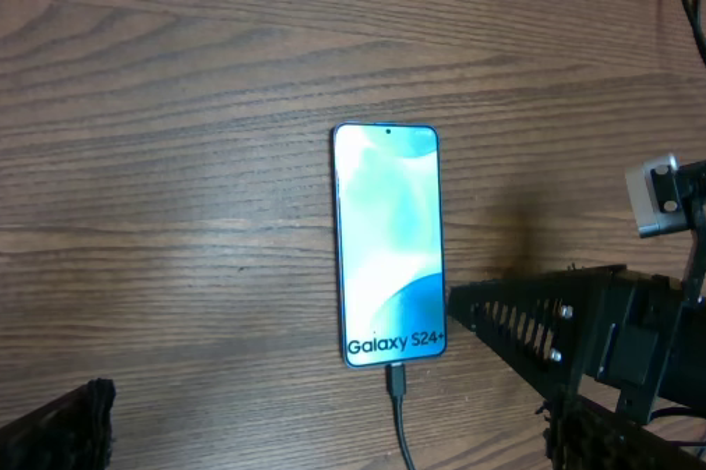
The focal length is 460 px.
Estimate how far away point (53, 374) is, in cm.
24.3
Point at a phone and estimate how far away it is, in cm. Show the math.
Location: (387, 187)
Edges: (384, 124), (395, 362)
Size in pixels = sqrt((395 - 384)**2 + (362 - 124)**2) = 238 px
Physical size ~ 15.6 cm
Distance from the camera = focal length * physical size / size in pixels = 460 * 15.6 / 238 = 30.2 cm
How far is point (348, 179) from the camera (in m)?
0.288
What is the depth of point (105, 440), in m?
0.094
